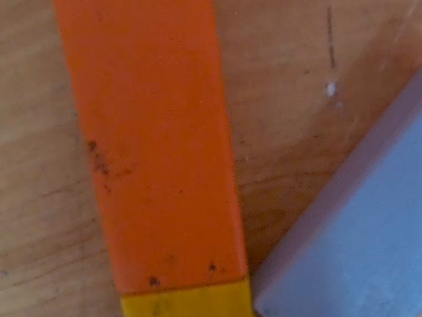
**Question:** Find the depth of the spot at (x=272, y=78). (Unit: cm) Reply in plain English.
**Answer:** About 8.8 cm.

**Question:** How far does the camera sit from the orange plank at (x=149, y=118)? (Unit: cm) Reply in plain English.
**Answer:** The depth is 7.5 cm.

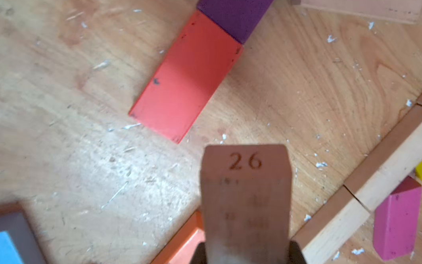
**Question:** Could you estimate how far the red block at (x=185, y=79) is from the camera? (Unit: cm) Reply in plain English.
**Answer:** Somewhere near 13.7 cm.

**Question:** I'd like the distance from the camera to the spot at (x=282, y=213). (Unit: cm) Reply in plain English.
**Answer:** Roughly 6.8 cm from the viewpoint.

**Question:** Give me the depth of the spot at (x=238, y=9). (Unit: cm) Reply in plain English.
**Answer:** 12.5 cm, roughly.

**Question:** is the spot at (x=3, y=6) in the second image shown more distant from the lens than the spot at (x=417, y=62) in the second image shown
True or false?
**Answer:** False.

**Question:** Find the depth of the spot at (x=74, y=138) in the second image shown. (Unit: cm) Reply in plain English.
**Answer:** Estimated at 15.8 cm.

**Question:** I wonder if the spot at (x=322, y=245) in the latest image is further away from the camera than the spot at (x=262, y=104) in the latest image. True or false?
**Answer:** True.

